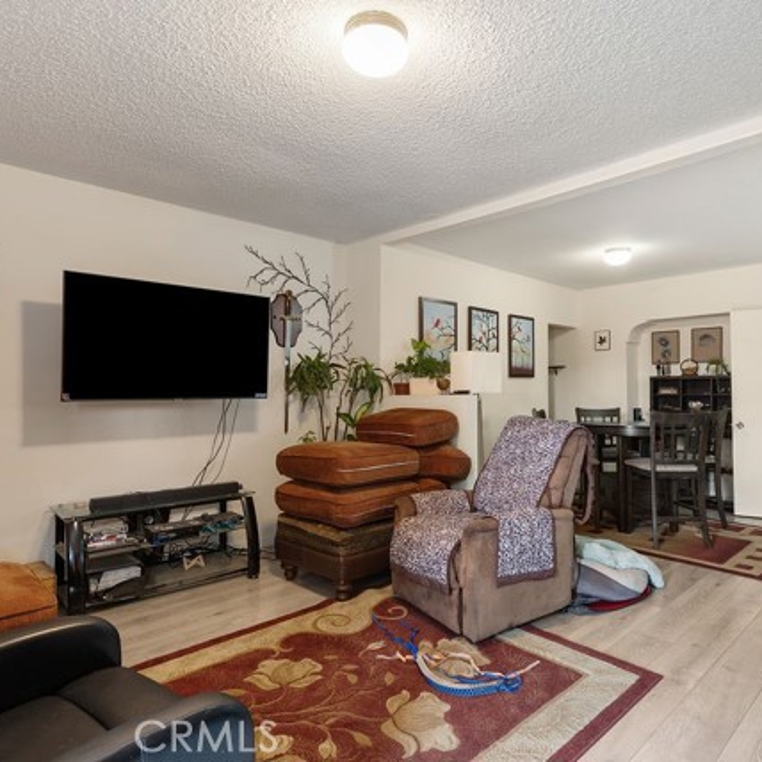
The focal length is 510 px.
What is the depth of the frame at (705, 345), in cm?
565.2
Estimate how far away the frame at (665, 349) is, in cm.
596.7
